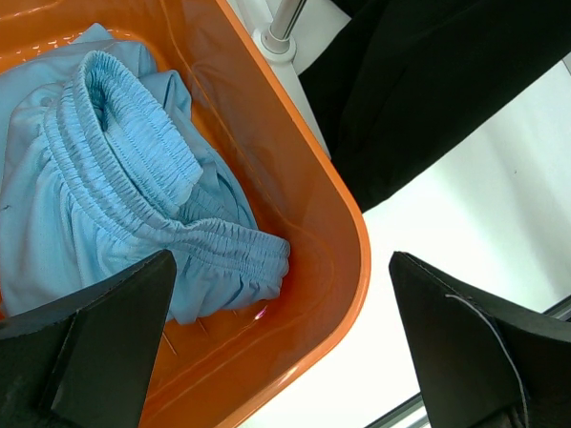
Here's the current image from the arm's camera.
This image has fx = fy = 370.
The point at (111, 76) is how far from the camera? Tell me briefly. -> From the viewpoint of this photo, the point at (111, 76) is 0.299 m away.
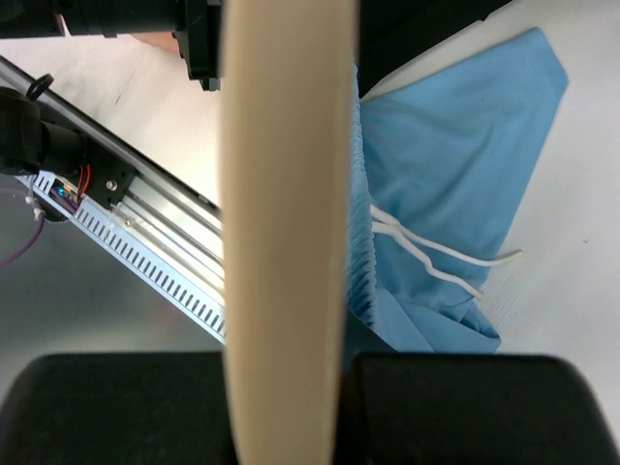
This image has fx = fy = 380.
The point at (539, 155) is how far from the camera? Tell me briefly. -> From the viewpoint of this photo, the point at (539, 155) is 0.393 m away.
